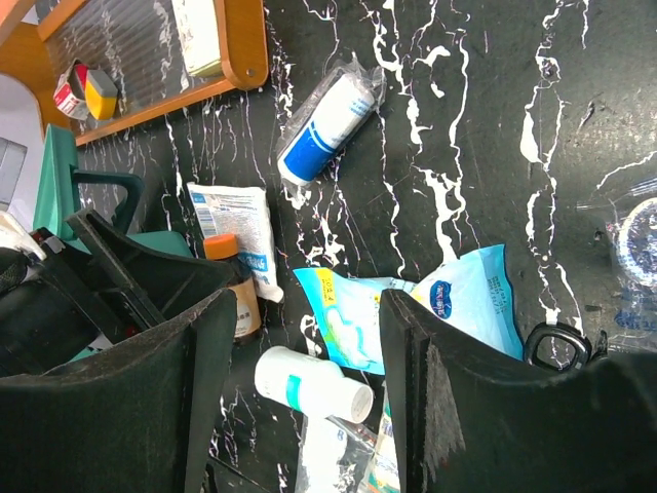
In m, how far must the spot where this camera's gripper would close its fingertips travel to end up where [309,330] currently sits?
0.212

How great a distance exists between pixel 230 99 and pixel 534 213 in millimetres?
283

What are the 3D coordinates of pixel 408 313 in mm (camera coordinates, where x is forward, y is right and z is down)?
(113, 22, 18)

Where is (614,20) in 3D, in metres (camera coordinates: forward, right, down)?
(0.186, 0.132, -0.107)

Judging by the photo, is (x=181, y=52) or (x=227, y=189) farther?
(x=181, y=52)

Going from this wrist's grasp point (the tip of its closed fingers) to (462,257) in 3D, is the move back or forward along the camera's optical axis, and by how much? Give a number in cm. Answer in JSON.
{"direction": "forward", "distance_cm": 8.4}

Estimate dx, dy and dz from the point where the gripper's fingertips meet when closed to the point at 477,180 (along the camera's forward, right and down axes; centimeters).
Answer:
(8.9, 9.6, -5.8)

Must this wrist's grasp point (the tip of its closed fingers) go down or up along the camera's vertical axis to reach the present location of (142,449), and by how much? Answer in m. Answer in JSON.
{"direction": "down", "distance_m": 0.018}

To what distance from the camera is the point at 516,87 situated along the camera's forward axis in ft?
0.711

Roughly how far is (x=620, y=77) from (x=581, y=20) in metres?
0.034

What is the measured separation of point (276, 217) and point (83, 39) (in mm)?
443

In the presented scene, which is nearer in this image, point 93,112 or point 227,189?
point 227,189

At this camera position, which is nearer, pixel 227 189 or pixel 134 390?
pixel 134 390

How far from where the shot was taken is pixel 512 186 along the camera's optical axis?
8.90 inches

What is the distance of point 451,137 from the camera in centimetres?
24.5

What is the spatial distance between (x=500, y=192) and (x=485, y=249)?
0.034 meters

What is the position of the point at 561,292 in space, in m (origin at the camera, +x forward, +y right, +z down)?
(0.218, 0.126, 0.023)

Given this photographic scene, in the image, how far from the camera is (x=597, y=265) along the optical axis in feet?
0.673

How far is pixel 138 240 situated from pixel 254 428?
237 millimetres

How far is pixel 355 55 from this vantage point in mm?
279

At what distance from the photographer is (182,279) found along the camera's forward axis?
0.283m

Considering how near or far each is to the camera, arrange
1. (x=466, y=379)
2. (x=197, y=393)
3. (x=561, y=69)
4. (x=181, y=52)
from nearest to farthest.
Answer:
(x=466, y=379), (x=197, y=393), (x=561, y=69), (x=181, y=52)

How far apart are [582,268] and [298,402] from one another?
0.215 m

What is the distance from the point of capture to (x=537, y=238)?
8.74 inches

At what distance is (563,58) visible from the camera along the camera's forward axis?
0.658 feet

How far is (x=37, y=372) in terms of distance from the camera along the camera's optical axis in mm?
226

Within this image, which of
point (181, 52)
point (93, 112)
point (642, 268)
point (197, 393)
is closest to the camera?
point (197, 393)
